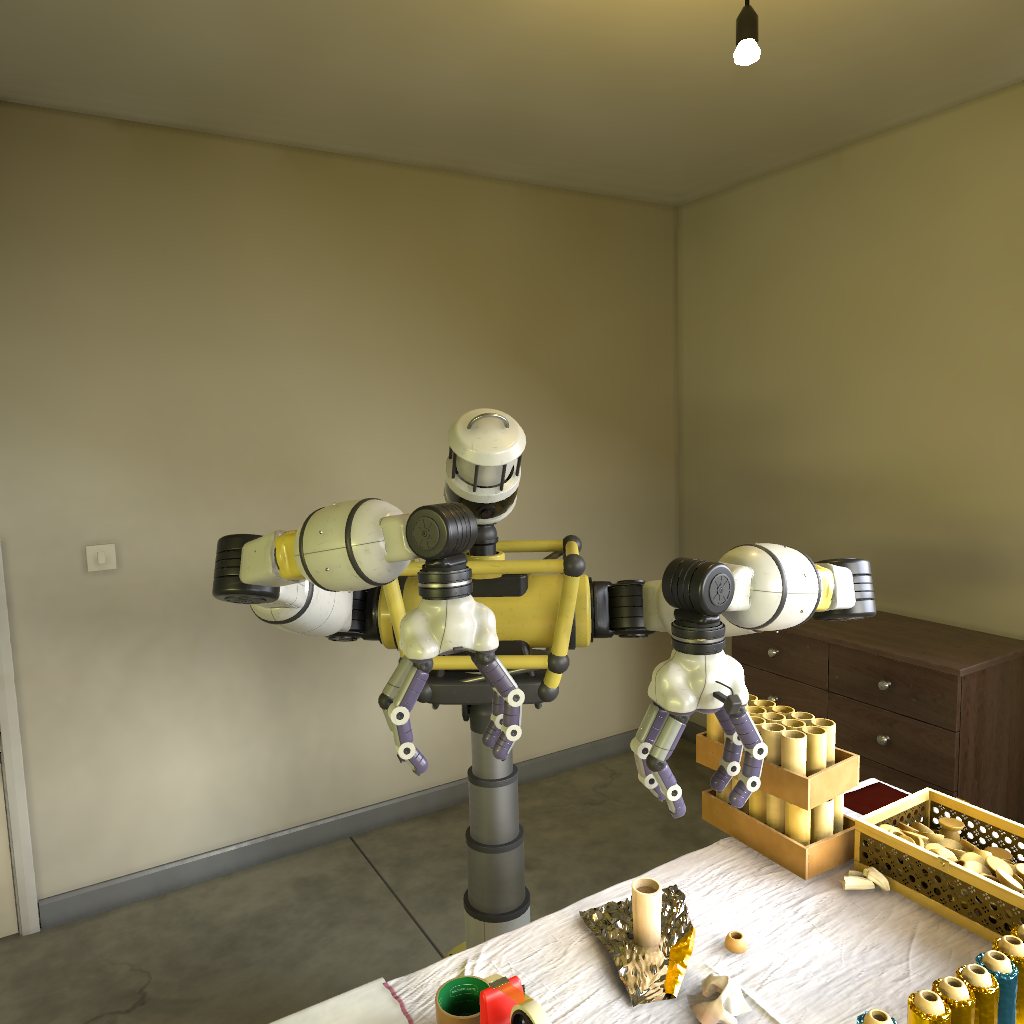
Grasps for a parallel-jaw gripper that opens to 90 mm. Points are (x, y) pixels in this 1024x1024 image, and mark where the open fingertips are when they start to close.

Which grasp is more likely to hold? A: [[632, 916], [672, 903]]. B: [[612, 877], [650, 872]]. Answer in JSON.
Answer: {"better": "A", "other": "misses"}

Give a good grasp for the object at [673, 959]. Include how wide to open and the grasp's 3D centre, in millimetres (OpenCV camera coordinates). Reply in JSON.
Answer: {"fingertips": [[620, 906], [667, 917]], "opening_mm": 77, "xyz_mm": [212, 643, 1255]}

